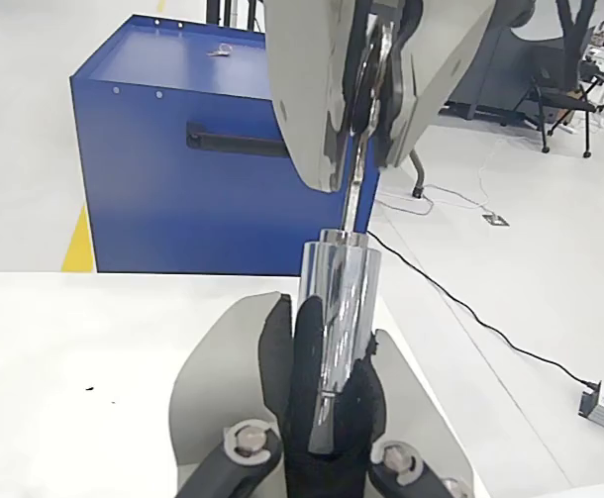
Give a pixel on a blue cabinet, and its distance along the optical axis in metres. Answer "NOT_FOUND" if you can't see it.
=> (184, 147), 0.66 m
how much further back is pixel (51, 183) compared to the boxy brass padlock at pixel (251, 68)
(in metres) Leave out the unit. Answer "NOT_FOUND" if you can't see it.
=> NOT_FOUND
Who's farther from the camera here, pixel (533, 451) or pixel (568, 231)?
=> pixel (568, 231)
